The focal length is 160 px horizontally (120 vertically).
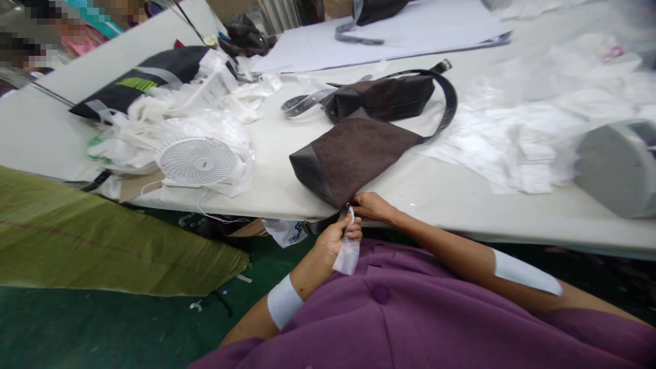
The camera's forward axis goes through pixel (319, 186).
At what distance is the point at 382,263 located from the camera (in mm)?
271

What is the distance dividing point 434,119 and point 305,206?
0.520 metres

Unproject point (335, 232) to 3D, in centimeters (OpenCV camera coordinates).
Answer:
(3.1, 11.7, 30.9)

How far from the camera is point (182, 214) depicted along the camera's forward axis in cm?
154.0

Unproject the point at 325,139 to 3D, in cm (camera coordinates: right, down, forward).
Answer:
(1.5, -14.4, 36.7)

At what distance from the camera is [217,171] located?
0.449 meters

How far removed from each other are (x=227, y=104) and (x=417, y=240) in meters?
1.003

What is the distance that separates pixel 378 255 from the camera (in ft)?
0.919

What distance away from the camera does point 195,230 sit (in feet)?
4.965

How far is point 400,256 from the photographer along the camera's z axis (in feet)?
0.916

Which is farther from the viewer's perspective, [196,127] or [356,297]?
[196,127]

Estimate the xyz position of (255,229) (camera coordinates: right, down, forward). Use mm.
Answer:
(-413, 366, 1041)

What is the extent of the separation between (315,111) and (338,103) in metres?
0.174

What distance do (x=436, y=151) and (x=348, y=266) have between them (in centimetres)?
43.9

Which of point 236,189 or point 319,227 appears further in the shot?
point 236,189

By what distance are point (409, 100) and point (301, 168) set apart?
42.1cm

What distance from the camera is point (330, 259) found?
0.907ft

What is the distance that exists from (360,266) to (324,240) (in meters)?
0.080

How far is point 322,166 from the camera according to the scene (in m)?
0.345

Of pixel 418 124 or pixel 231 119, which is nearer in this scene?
pixel 418 124

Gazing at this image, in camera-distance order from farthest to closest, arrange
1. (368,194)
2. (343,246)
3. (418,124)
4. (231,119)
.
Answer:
(231,119) > (418,124) > (368,194) > (343,246)

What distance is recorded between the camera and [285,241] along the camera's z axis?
100.5 cm

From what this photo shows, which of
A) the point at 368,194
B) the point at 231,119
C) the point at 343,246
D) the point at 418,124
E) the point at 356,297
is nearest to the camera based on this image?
the point at 356,297
